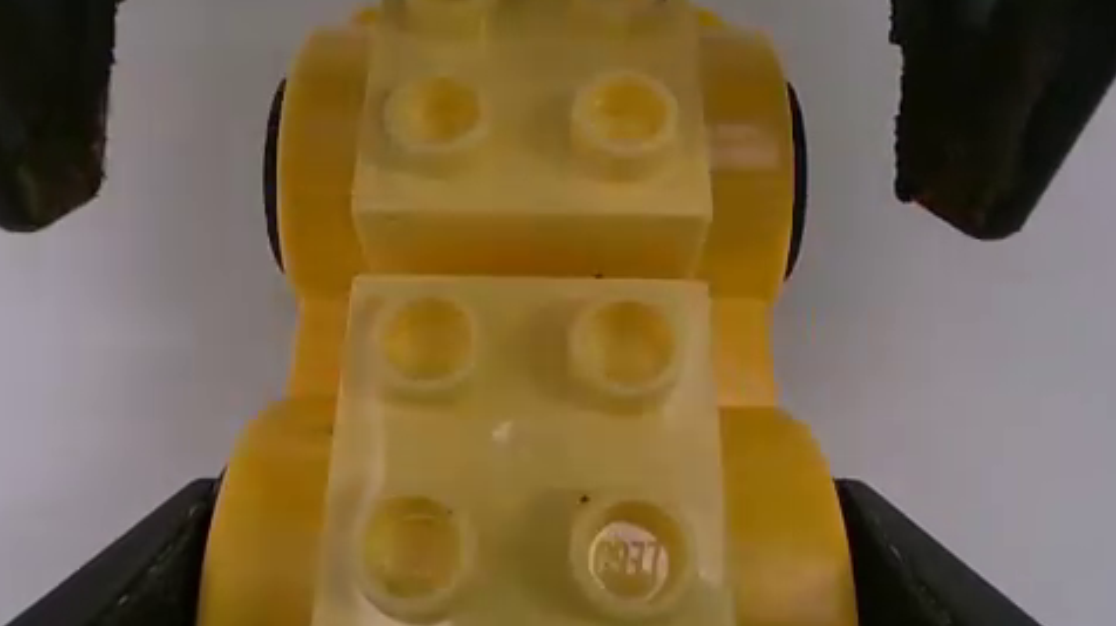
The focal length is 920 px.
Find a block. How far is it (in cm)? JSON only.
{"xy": [526, 599], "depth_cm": 6.5}
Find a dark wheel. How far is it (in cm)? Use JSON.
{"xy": [270, 148], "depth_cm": 10.0}
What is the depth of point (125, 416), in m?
0.115
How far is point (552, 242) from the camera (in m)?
0.080
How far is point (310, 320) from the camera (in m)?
0.096
